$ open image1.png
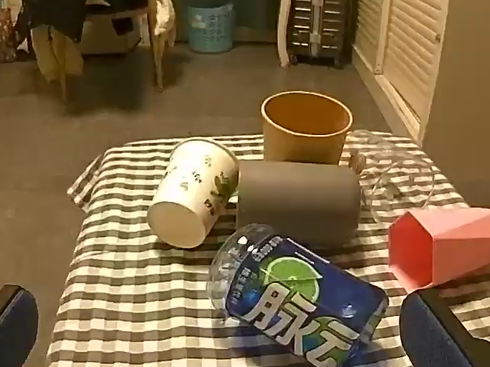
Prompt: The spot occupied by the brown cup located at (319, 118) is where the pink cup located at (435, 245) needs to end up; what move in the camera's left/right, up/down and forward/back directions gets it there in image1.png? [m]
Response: left: 0.056 m / up: 0.107 m / forward: 0.149 m

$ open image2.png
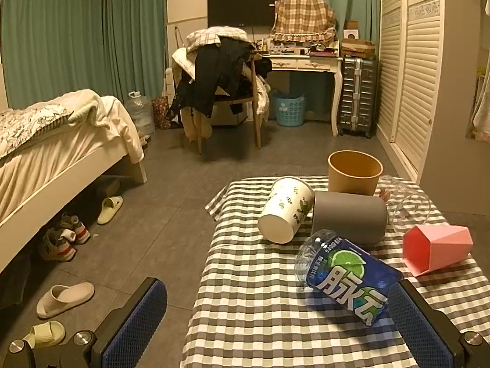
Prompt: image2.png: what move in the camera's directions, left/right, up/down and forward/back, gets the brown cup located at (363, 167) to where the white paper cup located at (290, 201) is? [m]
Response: left: 0.127 m / down: 0.057 m / back: 0.064 m

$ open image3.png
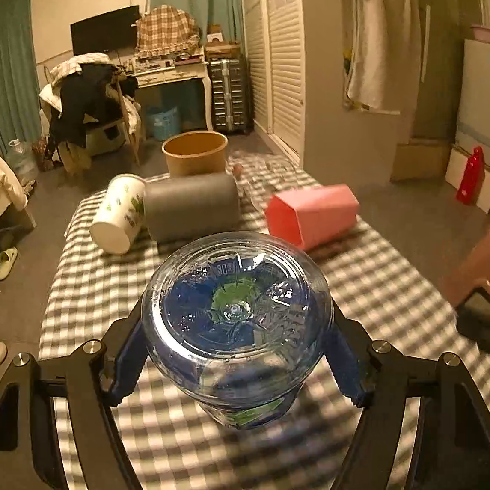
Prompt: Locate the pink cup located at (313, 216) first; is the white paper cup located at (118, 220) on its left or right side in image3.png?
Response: left

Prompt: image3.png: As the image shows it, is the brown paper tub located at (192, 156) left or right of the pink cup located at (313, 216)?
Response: left

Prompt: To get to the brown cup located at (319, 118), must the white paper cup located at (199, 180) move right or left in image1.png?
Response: right

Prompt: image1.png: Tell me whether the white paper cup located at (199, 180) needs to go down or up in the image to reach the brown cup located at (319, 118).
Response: up

